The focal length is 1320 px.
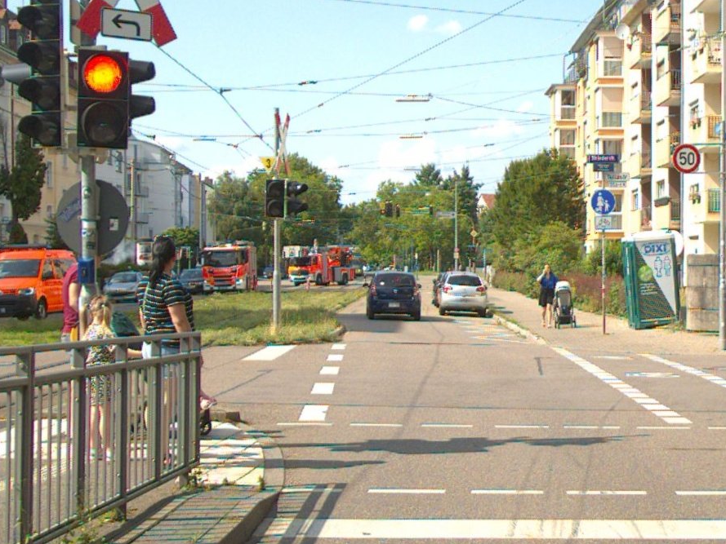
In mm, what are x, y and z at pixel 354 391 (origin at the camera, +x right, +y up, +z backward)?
(-108, -1415, -16421)

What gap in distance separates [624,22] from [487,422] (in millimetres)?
61357

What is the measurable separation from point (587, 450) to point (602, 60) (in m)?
66.3

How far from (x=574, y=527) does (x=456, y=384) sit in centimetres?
1007

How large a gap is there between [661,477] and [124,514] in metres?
3.89

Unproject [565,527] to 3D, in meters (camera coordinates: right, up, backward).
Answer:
(1.17, -1.42, -7.59)

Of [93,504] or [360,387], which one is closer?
[93,504]

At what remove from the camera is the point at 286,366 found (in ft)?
68.0

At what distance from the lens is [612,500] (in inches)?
331

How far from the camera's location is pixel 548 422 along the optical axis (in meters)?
13.1

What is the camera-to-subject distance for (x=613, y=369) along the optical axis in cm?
2030

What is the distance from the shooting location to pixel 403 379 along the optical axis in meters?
18.4

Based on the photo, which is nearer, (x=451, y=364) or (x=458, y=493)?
(x=458, y=493)

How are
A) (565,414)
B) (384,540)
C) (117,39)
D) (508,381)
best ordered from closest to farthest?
(384,540), (117,39), (565,414), (508,381)

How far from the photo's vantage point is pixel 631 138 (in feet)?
236

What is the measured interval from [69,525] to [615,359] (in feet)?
58.7

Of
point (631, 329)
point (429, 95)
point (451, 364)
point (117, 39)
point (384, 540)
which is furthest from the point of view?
point (429, 95)

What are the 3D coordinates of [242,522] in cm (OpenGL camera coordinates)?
(-66, -131, -740)

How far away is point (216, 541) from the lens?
693 centimetres

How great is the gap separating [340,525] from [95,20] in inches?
196

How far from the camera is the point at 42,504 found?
6091mm

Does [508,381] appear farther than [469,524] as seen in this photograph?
Yes

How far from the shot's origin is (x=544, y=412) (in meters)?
14.1
